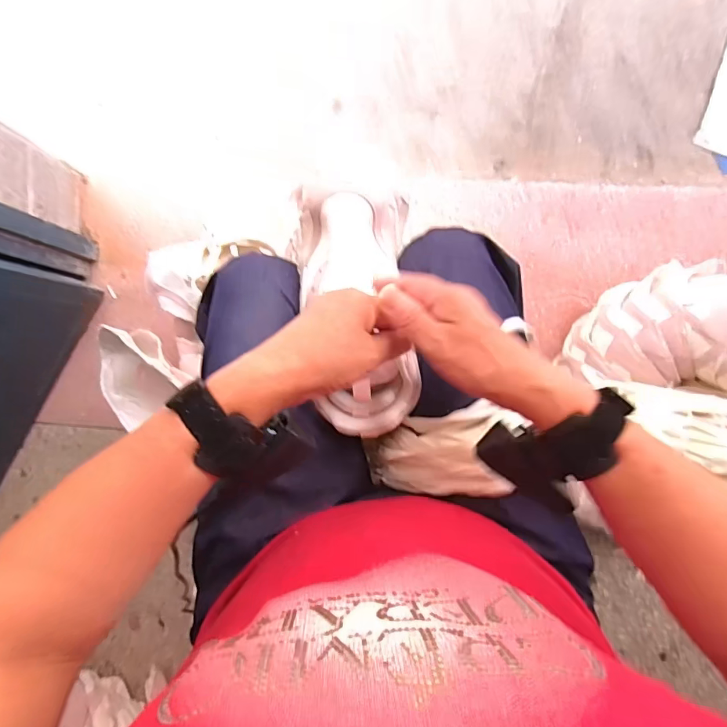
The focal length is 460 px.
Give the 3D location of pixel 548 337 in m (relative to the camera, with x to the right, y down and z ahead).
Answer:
(0.335, -0.047, 0.836)

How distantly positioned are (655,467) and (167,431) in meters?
0.264

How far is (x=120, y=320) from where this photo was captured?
2.963ft

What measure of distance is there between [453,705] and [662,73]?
3.576ft

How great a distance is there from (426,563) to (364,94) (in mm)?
887

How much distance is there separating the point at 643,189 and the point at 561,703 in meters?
0.931

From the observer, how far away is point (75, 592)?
0.226 m

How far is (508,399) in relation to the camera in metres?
0.279

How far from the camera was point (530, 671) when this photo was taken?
0.155m

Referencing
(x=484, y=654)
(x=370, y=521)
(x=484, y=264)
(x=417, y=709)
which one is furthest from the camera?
(x=484, y=264)

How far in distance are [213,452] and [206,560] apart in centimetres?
21.2

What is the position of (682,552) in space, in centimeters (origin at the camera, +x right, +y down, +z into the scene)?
(17.4, 10.3, 25.2)

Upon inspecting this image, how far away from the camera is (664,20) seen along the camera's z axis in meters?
0.855

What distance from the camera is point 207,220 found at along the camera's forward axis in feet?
2.822

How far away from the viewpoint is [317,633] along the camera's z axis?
0.181 metres

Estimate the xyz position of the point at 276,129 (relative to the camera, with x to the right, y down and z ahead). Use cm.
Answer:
(-16.7, -44.8, 88.5)

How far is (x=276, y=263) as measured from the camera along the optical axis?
0.440 meters

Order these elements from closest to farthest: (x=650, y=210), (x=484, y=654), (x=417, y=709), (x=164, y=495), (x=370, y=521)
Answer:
(x=417, y=709), (x=484, y=654), (x=164, y=495), (x=370, y=521), (x=650, y=210)

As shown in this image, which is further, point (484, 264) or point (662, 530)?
point (484, 264)

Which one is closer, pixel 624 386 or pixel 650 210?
pixel 624 386

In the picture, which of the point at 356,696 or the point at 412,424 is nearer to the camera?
the point at 356,696

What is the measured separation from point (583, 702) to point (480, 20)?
1.057m

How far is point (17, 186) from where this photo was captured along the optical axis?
0.744m
